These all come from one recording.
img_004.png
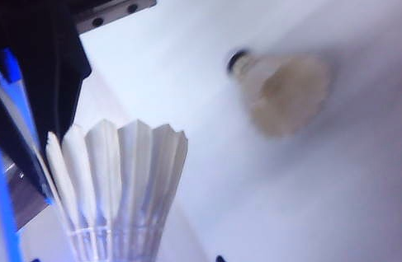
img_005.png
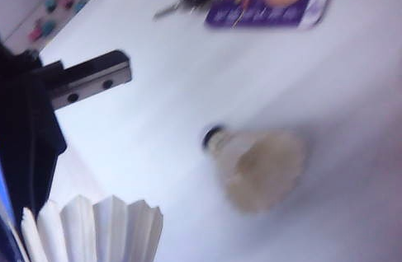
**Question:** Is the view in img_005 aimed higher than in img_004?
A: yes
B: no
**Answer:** A

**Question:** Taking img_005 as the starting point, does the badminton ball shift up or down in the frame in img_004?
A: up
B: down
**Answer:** A

